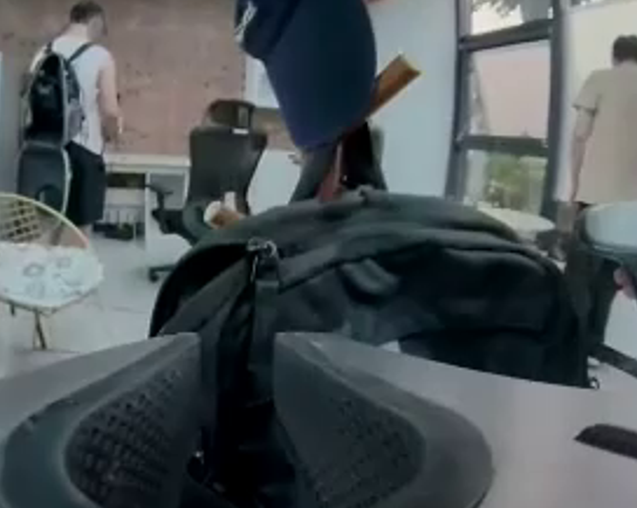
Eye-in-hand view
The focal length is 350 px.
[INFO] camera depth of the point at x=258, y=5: 19 cm
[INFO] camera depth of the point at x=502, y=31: 232 cm
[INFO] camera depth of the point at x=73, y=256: 119 cm
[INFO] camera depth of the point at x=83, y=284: 104 cm
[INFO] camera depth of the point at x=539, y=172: 244 cm
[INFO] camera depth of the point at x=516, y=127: 252 cm
